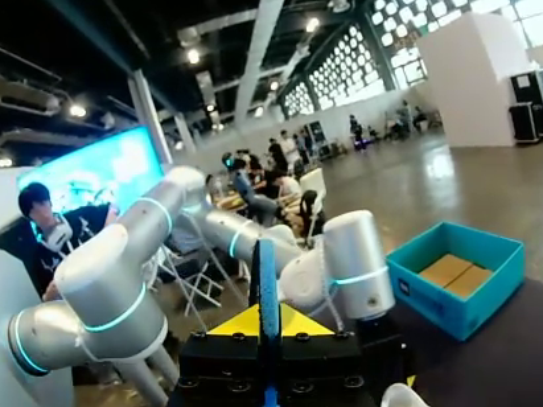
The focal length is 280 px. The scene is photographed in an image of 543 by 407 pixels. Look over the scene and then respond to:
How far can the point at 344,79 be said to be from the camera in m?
7.699

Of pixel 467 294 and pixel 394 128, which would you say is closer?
pixel 467 294

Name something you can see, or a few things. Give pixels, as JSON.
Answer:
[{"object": "insole", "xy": [263, 263]}]

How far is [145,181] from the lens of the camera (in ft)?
5.838

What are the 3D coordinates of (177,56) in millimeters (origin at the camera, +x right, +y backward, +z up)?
(-2347, -5986, 3682)

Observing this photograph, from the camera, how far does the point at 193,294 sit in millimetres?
3032

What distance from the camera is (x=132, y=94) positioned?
5.900 metres

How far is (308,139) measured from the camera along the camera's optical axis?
25.795 ft

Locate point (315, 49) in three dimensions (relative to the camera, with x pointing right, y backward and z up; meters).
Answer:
(1.365, -7.718, 4.830)

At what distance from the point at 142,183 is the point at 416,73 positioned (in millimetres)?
7405

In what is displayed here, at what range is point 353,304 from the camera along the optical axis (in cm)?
44.3

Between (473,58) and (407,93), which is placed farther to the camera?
(407,93)

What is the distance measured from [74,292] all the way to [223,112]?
8146 mm

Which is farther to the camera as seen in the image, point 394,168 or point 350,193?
point 394,168

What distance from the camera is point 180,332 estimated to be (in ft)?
8.249

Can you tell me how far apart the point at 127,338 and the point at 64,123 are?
7.092 meters

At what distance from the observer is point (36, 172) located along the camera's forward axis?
134.9 centimetres

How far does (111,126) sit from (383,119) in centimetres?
764.8
